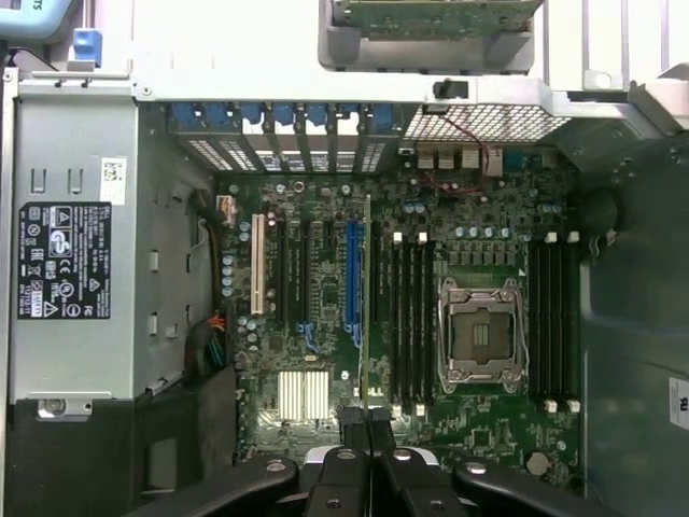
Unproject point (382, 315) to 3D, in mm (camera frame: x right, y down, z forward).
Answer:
(35, 46, 378)

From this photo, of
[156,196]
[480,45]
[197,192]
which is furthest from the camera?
[480,45]

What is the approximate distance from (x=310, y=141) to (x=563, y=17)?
0.31 metres

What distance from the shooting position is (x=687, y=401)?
0.26m

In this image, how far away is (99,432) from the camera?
226 mm

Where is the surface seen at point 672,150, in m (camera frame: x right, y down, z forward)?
(0.206, -0.071, 0.262)

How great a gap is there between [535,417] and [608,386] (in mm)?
68

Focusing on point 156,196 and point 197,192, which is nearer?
point 156,196

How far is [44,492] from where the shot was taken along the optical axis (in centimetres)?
22.5

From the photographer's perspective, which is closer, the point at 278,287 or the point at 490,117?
the point at 490,117

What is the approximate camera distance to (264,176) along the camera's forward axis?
0.38 metres

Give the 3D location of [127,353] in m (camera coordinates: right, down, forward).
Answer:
(-0.118, 0.049, 0.230)

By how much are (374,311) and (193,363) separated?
15.6cm

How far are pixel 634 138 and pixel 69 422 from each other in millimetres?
370

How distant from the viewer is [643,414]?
30.2 cm

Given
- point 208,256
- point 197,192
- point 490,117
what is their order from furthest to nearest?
point 208,256 → point 197,192 → point 490,117

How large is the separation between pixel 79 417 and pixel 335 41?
1.132ft

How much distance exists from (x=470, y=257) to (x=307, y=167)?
16.5 cm

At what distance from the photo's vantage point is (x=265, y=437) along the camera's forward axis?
373 mm

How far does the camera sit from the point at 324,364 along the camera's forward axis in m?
0.38

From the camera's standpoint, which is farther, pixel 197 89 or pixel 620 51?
pixel 620 51

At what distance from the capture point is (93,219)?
9.07 inches

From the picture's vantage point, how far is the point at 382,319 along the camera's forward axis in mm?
378
